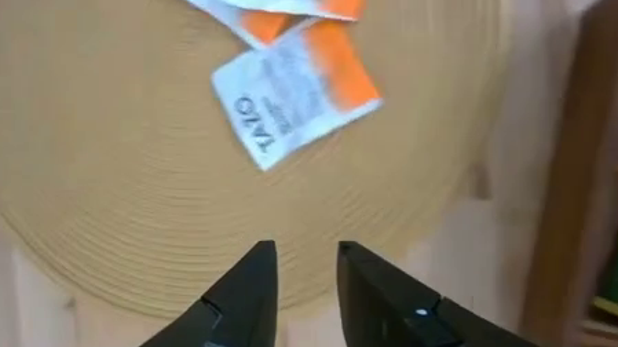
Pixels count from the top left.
Is the spot at (599, 134) in front of the spot at (91, 79), as seen from the camera? True or false?
true
How far does the spot at (176, 106) lie from the point of view of this shot?
That's 272 mm.
Which is nearest the camera out of the spot at (284, 327) and the spot at (587, 109)?
The spot at (587, 109) is closer.
Give me the range from the camera to the spot at (132, 342).
Depth: 279 mm.
What is the Euclidean distance between the spot at (176, 106) and the spot at (132, 342)?
~155 mm
For this image, is the spot at (542, 26) less than 500 mm away from the camera? True or false?
true
